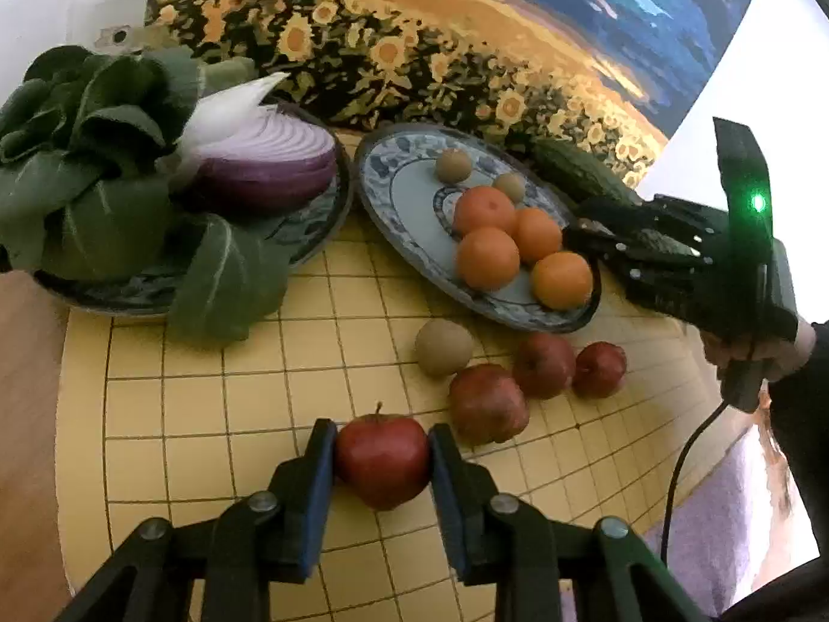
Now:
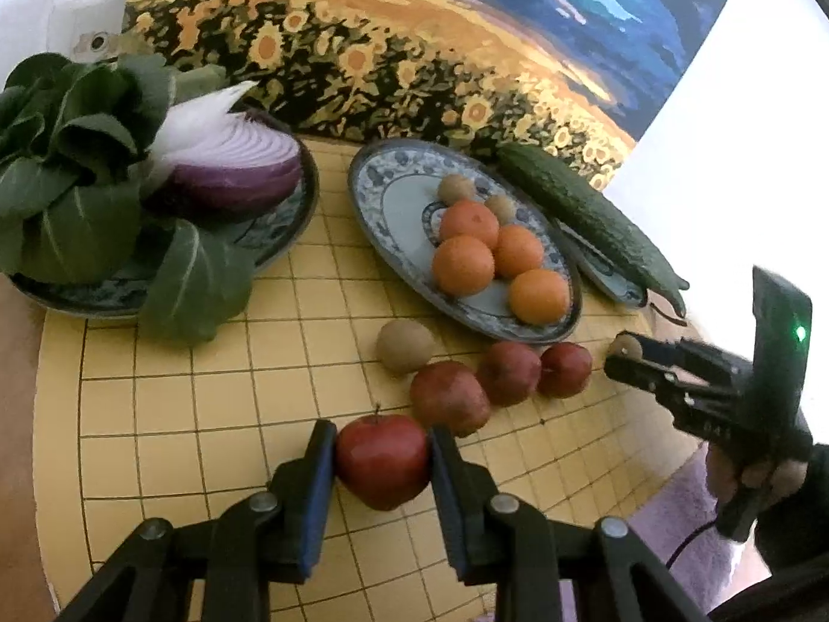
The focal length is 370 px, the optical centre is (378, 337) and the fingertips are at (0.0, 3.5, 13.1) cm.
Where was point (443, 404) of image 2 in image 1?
[483, 409]
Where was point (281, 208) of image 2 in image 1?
[316, 203]
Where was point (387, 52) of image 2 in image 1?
[419, 44]
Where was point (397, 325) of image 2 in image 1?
[434, 326]
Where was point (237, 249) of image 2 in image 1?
[271, 245]
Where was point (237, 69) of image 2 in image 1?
[265, 61]
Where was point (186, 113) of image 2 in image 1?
[216, 105]
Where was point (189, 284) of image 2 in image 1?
[221, 281]
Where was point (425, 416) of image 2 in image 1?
[462, 420]
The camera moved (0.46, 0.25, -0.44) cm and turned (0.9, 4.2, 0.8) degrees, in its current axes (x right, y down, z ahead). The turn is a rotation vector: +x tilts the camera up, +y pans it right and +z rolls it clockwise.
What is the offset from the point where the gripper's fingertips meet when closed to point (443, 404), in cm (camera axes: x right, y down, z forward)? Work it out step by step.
Match in image 1: (483, 409)
Lens distortion: too large to triangulate
Estimated depth ≈ 13.4 cm
Right of the camera = (x - centre x) · depth / focal length = (443 - 378) · 13.4 / 370 = 2.4 cm
Down from the camera = (y - centre y) · depth / focal length = (404 - 337) · 13.4 / 370 = 2.4 cm
From the fingertips = (right, down, depth) - fingertips = (2.4, 2.4, 13.4) - (0.0, 3.5, 13.1) = (2.4, -1.1, 0.3) cm
Is that point where the fingertips would close? maybe
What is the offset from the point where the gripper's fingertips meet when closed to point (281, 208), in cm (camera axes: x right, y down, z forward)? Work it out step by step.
Match in image 1: (316, 203)
Lens distortion: small
Without the rotation = (316, 203) rotated by (-0.9, -4.2, -0.8) degrees = (286, 209)
Parallax in x = 286 - 281 = 5 px, too small to triangulate
Estimated depth ≈ 17.2 cm
Right of the camera ≈ -4.8 cm
Down from the camera ≈ -6.5 cm
From the fingertips = (right, down, depth) - fingertips = (-4.8, -6.5, 17.2) - (0.0, 3.5, 13.1) = (-4.8, -10.0, 4.1) cm
Is that point where the fingertips would close? no
